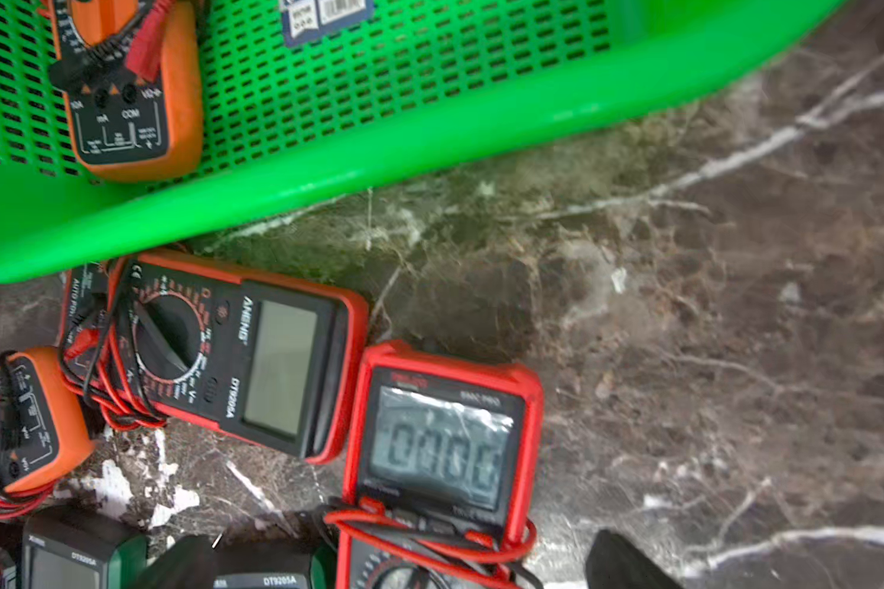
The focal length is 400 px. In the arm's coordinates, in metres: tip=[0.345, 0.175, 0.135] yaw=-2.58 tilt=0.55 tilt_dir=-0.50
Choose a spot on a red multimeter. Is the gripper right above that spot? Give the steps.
Red multimeter: at (447, 417)
Where the gripper would land: (451, 463)
Gap right in the image ≈ -0.001 m
Gap up in the image ≈ 0.019 m
Image right, in the arm's axes = (cos(yaw), sin(yaw)) = (cos(-2.58), sin(-2.58)) = (-0.846, -0.533)
Image up, in the arm's axes = (-sin(yaw), cos(yaw)) = (0.533, -0.846)
Move = gap right · image right + gap up · image up = -0.001 · (-0.846, -0.533) + 0.019 · (0.533, -0.846) = (0.011, -0.016) m
Goal = tip + move = (0.345, 0.175) + (0.011, -0.016) = (0.356, 0.159) m
Length of the move = √(0.011² + (-0.016)²) = 0.019 m
Lined up (within 0.02 m)? 0.019 < 0.02, so yes
